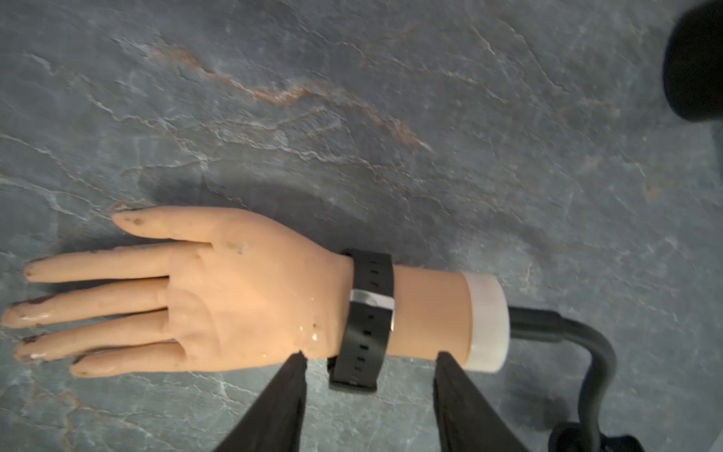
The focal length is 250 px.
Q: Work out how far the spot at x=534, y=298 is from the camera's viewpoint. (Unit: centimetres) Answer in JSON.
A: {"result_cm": 22.1}
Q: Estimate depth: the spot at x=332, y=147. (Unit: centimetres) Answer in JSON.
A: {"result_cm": 16.9}
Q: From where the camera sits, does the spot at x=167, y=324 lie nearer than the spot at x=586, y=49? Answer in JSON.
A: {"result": true}
